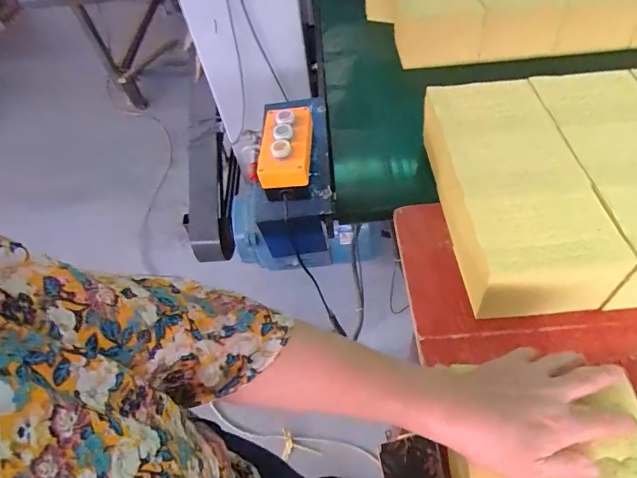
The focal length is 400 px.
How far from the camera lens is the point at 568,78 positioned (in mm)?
612

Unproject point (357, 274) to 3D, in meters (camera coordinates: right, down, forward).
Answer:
(0.129, 0.115, 1.299)

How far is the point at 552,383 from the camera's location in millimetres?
328

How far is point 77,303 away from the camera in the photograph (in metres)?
0.242

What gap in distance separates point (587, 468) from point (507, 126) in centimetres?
42.1

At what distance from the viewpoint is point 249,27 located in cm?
111.5

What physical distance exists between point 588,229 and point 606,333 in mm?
138

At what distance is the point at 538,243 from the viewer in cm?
45.5

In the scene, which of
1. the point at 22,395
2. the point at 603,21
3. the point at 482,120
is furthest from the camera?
the point at 603,21

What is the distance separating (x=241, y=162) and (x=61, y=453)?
45.15 inches

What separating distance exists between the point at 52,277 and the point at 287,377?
0.657 feet

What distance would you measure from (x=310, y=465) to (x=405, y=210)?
2.990 feet

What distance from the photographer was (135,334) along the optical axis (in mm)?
269

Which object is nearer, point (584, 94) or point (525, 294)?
point (525, 294)

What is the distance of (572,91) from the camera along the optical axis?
0.587m

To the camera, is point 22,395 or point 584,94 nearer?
point 22,395

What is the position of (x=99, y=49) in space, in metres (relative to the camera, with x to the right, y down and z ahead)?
(-0.953, -0.826, 1.830)

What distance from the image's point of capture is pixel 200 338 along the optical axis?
31.5 cm

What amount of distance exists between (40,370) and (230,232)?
3.733 feet

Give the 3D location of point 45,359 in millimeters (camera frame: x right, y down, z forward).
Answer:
(-136, 60, 212)

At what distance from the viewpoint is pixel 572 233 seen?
0.454 metres

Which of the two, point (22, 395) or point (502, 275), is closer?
point (22, 395)

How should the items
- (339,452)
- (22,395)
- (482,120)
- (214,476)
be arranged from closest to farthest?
(22,395)
(214,476)
(482,120)
(339,452)
